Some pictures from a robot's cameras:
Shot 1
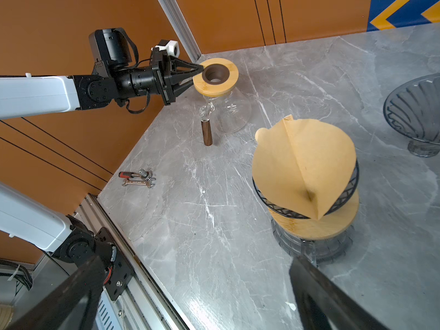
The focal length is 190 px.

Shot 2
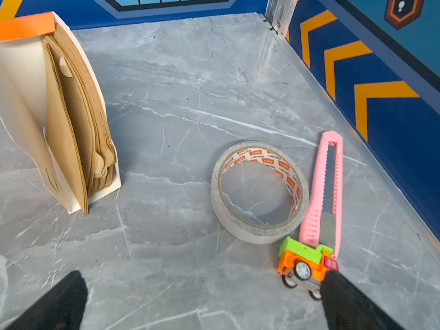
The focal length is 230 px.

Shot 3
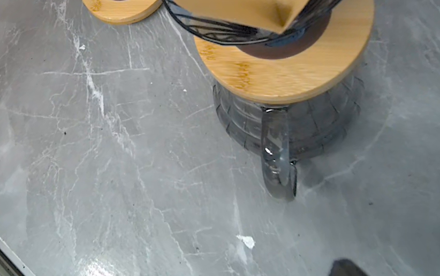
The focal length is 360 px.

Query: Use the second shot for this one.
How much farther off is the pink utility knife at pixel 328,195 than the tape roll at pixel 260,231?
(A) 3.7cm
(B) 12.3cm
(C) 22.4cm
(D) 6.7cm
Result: A
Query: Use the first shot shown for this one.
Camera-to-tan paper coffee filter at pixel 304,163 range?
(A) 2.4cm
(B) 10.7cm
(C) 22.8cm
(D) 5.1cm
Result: C
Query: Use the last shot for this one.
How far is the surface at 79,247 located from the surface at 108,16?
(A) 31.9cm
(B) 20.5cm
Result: B
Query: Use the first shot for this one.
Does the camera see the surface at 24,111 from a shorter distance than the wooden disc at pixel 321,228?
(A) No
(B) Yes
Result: A
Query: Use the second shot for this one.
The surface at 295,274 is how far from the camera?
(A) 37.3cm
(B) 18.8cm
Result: B
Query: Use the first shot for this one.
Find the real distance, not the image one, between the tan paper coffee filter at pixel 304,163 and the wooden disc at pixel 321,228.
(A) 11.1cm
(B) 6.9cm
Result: B
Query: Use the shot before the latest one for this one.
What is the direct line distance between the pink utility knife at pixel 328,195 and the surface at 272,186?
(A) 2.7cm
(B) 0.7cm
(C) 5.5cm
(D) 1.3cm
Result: C
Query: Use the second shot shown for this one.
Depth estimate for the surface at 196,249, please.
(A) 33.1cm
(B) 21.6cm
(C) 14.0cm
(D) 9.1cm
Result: B
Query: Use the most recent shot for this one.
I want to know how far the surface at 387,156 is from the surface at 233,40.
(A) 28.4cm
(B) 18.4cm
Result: B
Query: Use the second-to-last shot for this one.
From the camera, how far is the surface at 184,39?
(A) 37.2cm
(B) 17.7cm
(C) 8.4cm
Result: A
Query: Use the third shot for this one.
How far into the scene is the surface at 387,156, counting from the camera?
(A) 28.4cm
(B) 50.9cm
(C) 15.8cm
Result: A
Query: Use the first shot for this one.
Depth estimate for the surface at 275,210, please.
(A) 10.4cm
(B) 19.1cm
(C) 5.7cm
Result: B
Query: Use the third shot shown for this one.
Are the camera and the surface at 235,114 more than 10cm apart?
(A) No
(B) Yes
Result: B
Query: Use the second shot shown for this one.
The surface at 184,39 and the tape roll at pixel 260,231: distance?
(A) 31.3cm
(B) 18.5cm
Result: A
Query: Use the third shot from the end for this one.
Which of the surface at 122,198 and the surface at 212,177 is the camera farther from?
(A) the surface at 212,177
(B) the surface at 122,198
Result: B
